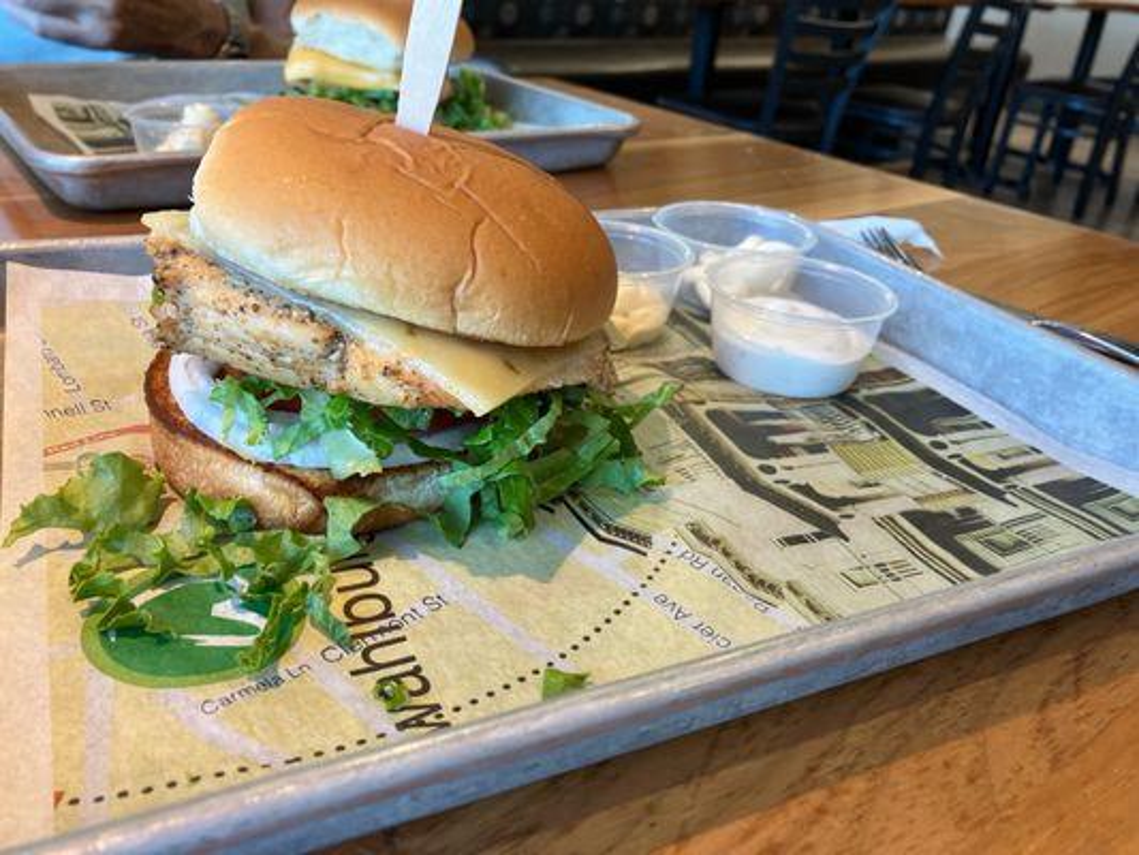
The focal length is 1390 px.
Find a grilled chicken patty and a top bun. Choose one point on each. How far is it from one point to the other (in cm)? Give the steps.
Grilled chicken patty: pixel (302, 340), depth ~ 36.5 cm
Top bun: pixel (404, 225), depth ~ 36.2 cm
Difference in the image plane ~ 4.0 cm
Depth difference = 36.5 - 36.2 = 0.3 cm
Total distance = sqrt(difference in the image plane**2 + depth difference**2) = sqrt(4.0**2 + 0.3**2) = 4.0 cm
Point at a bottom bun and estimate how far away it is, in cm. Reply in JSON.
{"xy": [272, 479], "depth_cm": 37.4}
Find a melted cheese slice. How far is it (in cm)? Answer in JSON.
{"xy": [417, 345], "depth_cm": 36.8}
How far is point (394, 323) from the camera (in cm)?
36.9
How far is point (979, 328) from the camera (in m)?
0.50
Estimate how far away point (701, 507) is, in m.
0.41
